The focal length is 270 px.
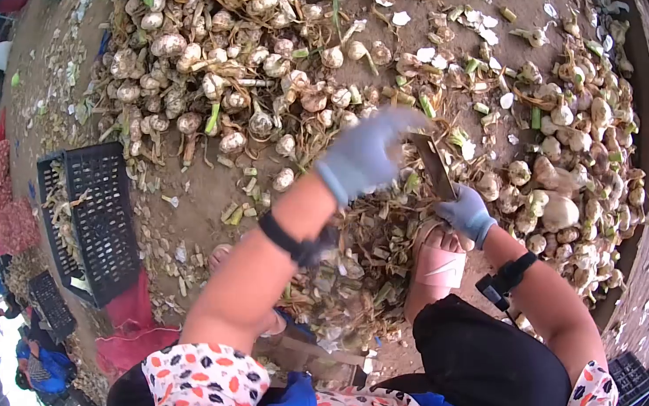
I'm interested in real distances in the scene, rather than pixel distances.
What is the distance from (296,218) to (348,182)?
0.224 feet

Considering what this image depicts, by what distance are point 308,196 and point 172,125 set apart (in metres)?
0.486

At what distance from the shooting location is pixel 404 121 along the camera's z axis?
289 mm

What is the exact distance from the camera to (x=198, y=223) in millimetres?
623

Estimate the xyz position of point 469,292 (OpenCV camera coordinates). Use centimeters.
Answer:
(33.1, 20.4, 53.1)

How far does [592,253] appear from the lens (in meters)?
0.341

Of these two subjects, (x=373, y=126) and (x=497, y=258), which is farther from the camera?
(x=497, y=258)

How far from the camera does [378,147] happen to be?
0.291 meters

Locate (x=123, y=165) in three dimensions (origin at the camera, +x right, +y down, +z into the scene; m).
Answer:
(-0.592, -0.121, 0.623)

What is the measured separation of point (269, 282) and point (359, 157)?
171mm

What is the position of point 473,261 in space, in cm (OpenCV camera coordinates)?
(32.4, 12.4, 51.6)

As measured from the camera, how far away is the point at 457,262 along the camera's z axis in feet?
1.557

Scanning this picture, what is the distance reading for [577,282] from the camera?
15.24 inches

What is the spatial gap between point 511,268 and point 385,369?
1.653ft

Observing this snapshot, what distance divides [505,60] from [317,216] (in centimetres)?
50.0

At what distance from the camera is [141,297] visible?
2.348 feet

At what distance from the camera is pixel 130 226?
66.9cm

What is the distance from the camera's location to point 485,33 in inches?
15.52

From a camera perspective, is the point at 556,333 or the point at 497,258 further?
the point at 497,258

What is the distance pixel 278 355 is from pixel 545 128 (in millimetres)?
905
